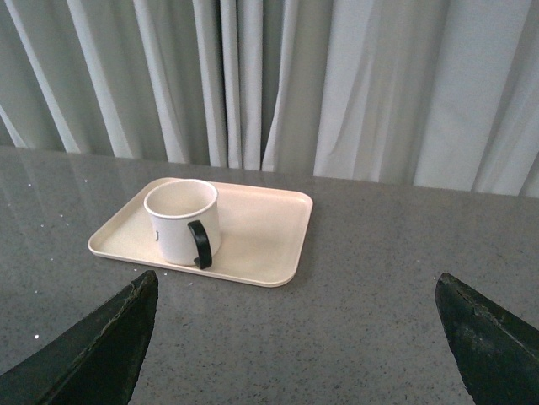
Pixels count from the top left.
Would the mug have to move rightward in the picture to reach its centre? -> yes
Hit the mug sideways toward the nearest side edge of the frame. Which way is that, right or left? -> left
